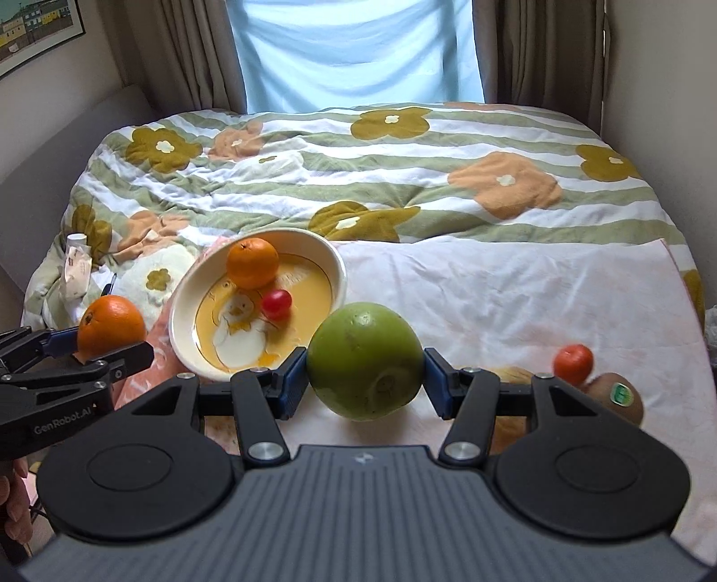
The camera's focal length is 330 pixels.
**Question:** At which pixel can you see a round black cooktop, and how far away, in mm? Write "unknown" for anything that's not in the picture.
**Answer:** unknown

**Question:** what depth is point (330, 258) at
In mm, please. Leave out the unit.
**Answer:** 355

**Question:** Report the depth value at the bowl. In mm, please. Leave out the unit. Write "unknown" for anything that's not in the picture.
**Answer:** 347

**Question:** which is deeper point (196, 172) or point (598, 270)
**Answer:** point (196, 172)

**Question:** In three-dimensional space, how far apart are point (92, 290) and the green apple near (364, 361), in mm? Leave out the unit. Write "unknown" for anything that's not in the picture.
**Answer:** 977

